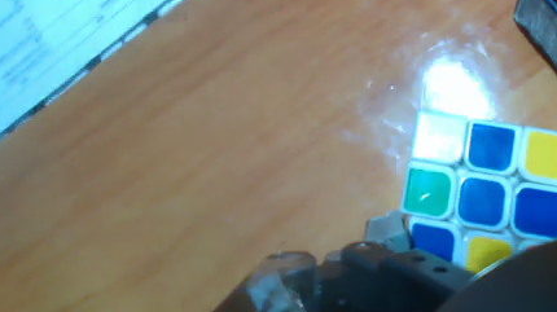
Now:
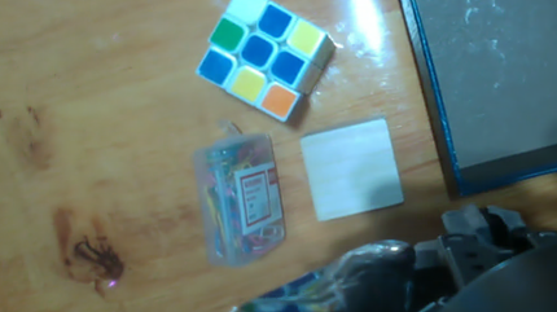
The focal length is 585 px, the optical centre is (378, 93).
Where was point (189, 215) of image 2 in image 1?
out of view
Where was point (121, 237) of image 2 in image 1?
out of view
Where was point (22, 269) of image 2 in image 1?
out of view
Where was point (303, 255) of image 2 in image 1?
out of view
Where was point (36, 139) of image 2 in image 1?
out of view
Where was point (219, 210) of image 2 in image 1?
out of view
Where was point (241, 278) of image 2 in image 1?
out of view
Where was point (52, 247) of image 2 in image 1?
out of view
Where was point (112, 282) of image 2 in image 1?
out of view
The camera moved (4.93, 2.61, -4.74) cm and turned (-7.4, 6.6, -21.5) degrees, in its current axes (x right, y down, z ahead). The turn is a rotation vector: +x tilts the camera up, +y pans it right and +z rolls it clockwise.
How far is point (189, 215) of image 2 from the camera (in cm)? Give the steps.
In image 1: out of view, so can't triangulate
Estimated depth ≈ 37.4 cm
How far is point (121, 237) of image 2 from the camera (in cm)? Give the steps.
In image 1: out of view, so can't triangulate
Estimated depth ≈ 37.3 cm
